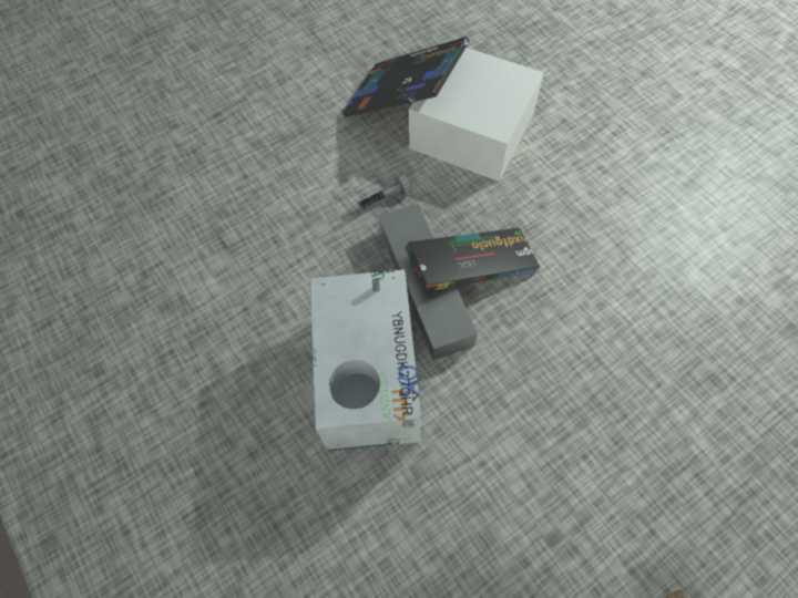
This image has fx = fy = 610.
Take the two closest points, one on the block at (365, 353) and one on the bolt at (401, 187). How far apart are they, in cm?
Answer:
9.3
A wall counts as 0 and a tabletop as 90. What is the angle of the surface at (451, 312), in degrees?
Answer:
90
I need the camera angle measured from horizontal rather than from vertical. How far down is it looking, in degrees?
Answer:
64
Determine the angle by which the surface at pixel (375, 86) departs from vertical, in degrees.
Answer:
55
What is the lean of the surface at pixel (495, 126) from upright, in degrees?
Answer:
90
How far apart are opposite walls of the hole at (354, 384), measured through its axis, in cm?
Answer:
3.3
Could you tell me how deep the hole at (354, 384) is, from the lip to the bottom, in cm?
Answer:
2.8
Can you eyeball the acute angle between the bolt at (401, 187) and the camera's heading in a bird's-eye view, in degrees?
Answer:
63
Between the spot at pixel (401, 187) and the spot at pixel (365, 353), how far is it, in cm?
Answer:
18.3
